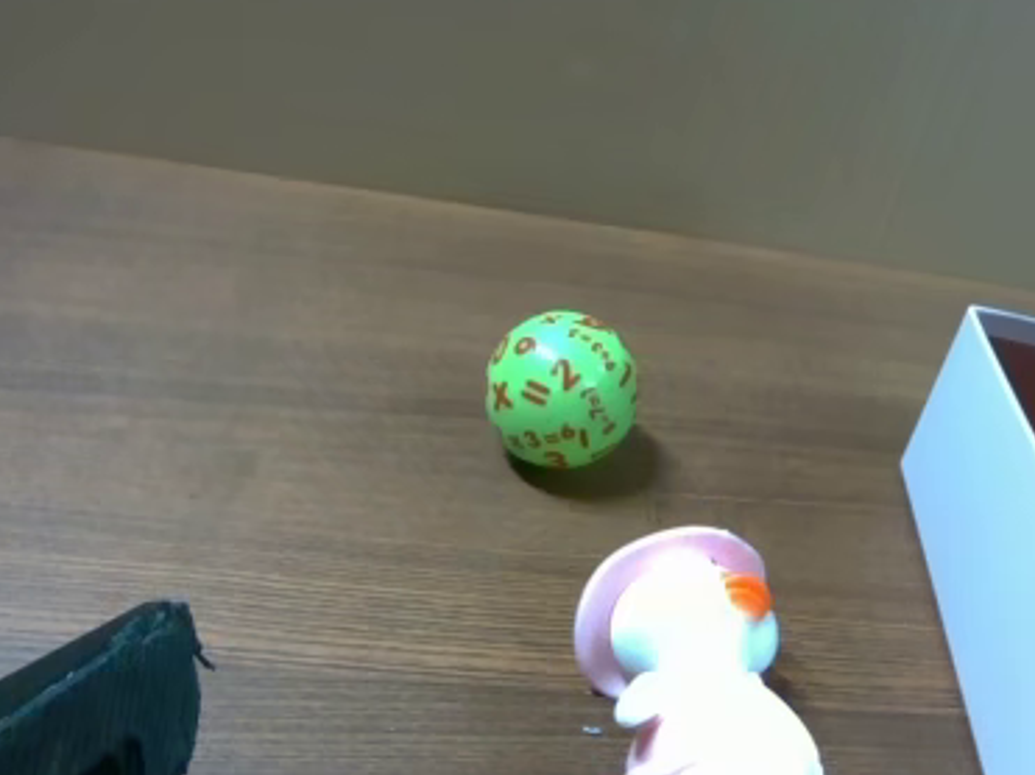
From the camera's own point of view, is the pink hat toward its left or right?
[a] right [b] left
a
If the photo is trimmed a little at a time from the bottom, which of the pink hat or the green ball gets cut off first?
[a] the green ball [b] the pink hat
b
